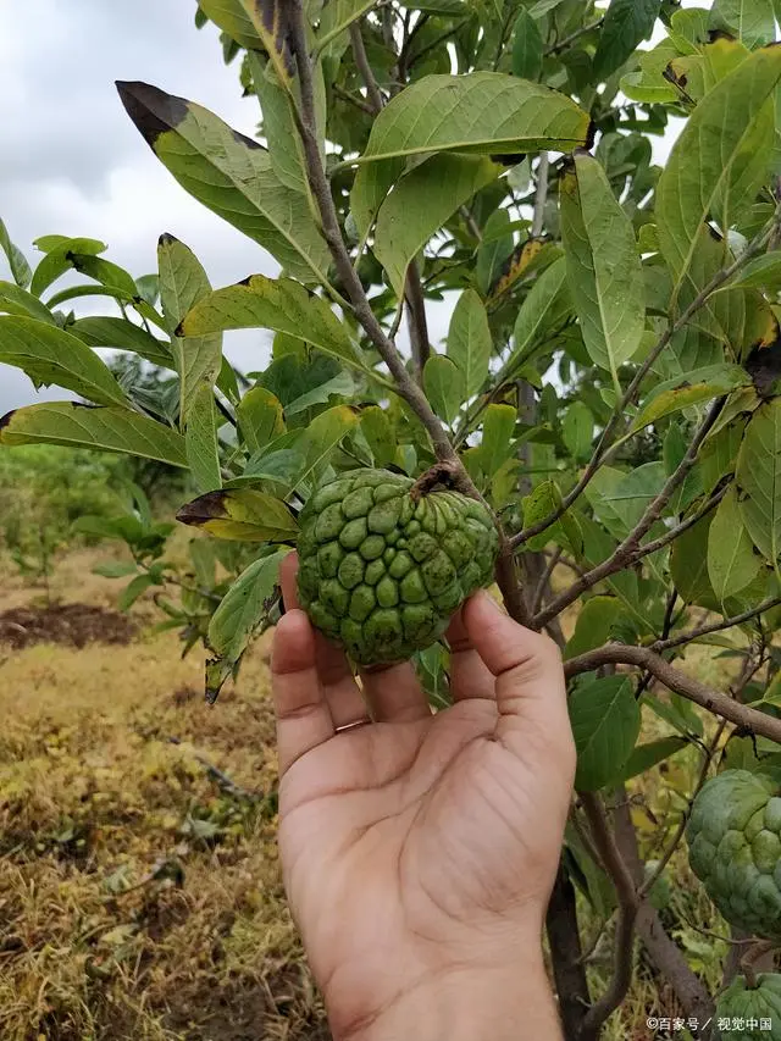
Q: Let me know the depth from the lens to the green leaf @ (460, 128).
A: roughly 45.4 cm
